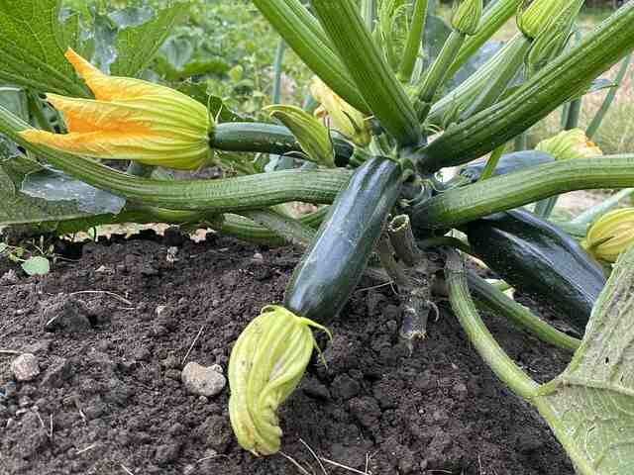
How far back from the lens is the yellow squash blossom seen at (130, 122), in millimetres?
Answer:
It's 914 millimetres away.
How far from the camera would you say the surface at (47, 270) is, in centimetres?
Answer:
About 104.6 centimetres.
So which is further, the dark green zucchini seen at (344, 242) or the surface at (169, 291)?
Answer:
That's the surface at (169, 291).
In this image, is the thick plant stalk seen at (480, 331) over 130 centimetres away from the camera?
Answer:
nope
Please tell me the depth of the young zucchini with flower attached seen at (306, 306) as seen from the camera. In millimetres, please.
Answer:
It's about 837 millimetres away.
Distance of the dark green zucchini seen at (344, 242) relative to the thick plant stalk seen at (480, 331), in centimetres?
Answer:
About 14.1 centimetres, straight-line.
